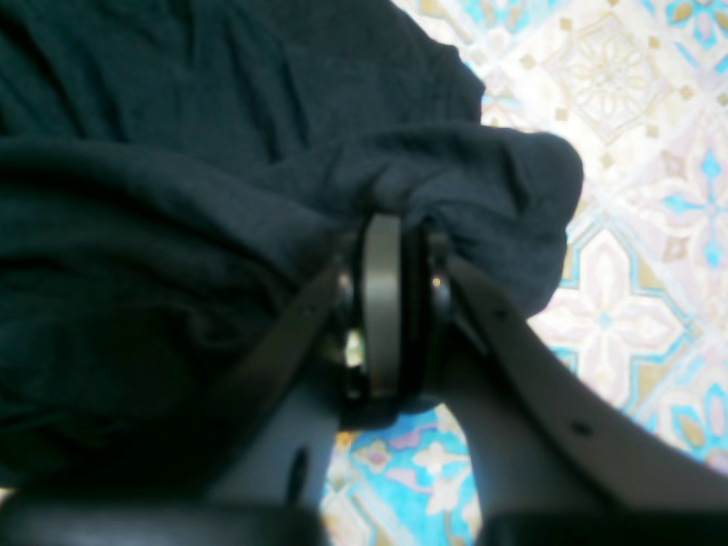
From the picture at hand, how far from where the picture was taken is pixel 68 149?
15.7 centimetres

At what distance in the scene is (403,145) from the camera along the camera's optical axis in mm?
170

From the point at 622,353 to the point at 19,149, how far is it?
0.26 meters

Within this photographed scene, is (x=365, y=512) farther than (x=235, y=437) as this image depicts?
Yes

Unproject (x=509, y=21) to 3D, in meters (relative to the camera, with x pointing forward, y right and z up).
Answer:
(0.206, 0.075, 0.129)

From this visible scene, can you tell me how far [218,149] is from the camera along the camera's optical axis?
175 millimetres

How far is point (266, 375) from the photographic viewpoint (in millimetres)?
68

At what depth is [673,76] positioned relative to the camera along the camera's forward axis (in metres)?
0.21

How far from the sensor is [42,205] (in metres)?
0.16

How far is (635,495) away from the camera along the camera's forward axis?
0.04m

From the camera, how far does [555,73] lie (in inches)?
8.05

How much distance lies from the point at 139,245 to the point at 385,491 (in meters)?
0.14

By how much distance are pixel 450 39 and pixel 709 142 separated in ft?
0.49

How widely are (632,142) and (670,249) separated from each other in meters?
0.06

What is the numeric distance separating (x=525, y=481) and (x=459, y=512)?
0.13 meters

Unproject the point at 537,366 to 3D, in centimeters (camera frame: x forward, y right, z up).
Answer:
(6.5, 2.8, -1.5)

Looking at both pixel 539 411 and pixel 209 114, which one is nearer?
pixel 539 411

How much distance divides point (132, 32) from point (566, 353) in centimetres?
23.3

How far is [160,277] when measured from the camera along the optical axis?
0.529 feet

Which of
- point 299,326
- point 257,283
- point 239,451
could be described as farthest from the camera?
point 257,283

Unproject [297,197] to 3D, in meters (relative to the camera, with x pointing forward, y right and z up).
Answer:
(0.171, -0.026, 0.031)

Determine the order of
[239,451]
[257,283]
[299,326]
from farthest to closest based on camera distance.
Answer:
[257,283]
[299,326]
[239,451]

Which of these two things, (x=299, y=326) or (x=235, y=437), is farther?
(x=299, y=326)
